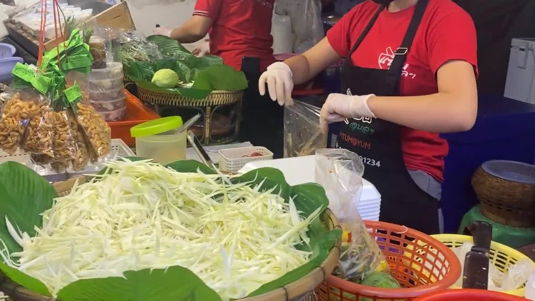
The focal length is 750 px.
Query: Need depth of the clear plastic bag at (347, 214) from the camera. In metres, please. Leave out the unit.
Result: 1.38
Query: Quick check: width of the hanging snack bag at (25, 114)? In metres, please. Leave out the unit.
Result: 0.10
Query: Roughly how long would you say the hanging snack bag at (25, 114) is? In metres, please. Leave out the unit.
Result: 0.20
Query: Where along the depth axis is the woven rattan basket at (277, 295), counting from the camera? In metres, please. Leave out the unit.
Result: 1.08
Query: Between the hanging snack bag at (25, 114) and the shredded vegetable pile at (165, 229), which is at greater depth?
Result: hanging snack bag
